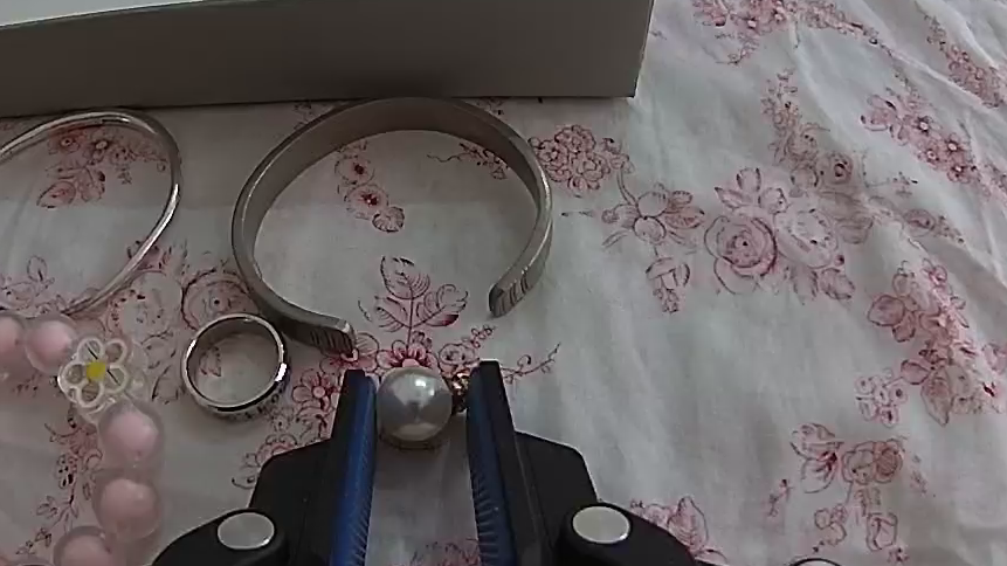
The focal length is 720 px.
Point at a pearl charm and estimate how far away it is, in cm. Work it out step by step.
Pixel: (413, 402)
Edges: (414, 367), (414, 448)
Apparent size = 448 − 367 = 81 px
Real size ≈ 1.4 cm
Distance from the camera = focal length × real size ÷ apparent size = 720 × 1.4 ÷ 81 = 12.4 cm
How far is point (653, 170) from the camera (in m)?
0.16
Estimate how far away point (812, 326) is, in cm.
13.4
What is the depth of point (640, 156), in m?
0.17
